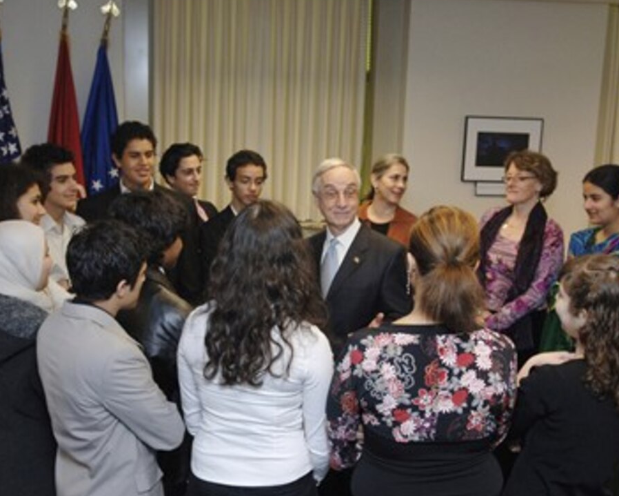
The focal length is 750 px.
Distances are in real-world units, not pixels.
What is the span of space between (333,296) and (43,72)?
3.46 m

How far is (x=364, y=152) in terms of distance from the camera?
238 inches

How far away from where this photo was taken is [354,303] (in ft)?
9.01

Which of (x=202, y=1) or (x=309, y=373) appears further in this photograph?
(x=202, y=1)

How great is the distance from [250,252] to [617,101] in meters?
5.16

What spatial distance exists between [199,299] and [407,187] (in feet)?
8.61

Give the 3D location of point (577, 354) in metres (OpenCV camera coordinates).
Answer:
(0.68, 0.27, 1.87)

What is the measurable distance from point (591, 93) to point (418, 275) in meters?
4.73

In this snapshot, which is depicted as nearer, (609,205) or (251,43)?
(609,205)

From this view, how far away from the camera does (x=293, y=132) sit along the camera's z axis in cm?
585

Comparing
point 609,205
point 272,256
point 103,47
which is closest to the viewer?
point 272,256

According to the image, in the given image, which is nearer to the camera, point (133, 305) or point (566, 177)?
point (133, 305)

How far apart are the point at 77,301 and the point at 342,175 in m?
1.37

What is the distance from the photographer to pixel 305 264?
1.79 metres

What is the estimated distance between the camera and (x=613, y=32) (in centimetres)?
591

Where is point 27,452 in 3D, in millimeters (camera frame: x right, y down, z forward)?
(-792, 576, 2102)

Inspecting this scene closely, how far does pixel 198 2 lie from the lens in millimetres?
5555

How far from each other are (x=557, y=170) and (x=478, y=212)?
2.38 ft

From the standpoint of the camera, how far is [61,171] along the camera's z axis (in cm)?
333

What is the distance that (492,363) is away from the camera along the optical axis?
1.73m

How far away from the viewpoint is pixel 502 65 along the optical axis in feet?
18.9

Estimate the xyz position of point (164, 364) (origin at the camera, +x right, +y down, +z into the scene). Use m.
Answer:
(-0.40, 0.32, 2.04)

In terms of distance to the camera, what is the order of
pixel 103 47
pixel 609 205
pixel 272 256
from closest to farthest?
1. pixel 272 256
2. pixel 609 205
3. pixel 103 47
